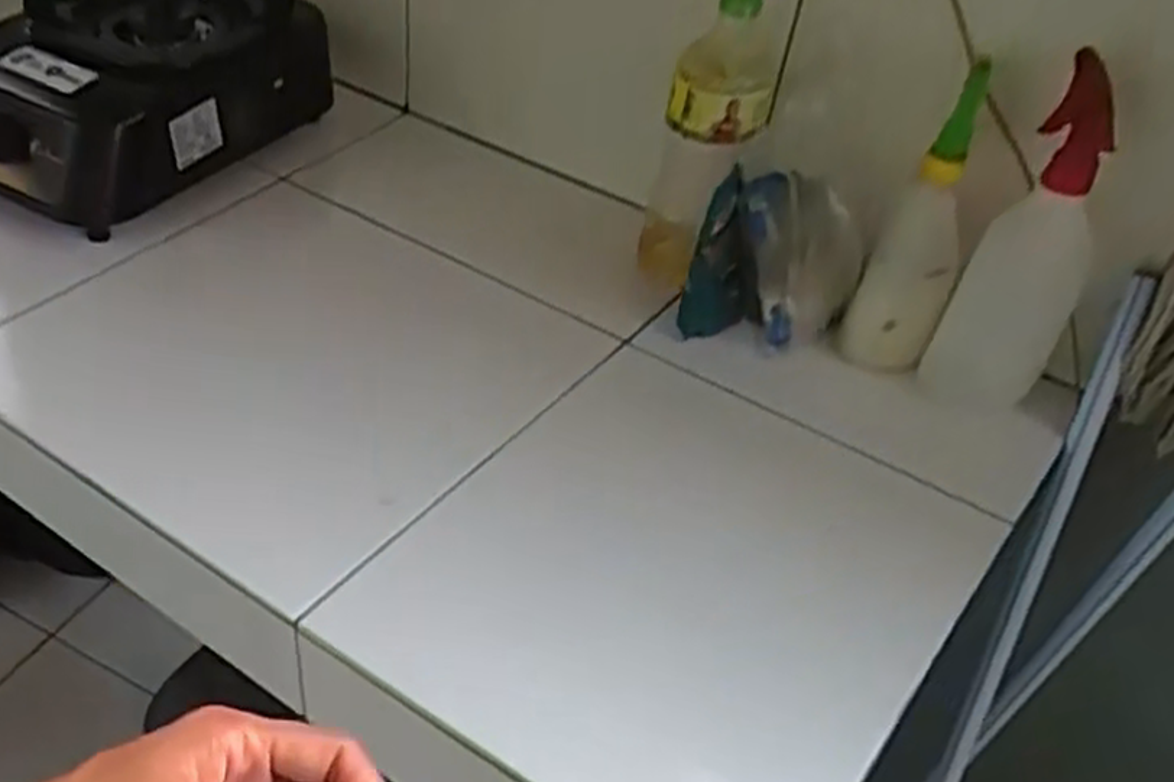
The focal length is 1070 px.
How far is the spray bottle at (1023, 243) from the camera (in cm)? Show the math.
Edges: (1104, 62), (931, 394)
Actual size ≈ 27.5 cm
Apparent size = √((1104 − 931)² + (394 − 62)²) = 374 px
Depth = focal length × actual size ÷ apparent size = 1070 × 27.5 ÷ 374 = 78.7 cm
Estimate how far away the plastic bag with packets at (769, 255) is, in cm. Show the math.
Edges: (690, 261), (863, 260)
Actual size ≈ 14.1 cm
Apparent size = √((863 − 690)² + (261 − 260)²) = 173 px
Depth = focal length × actual size ÷ apparent size = 1070 × 14.1 ÷ 173 = 87.2 cm
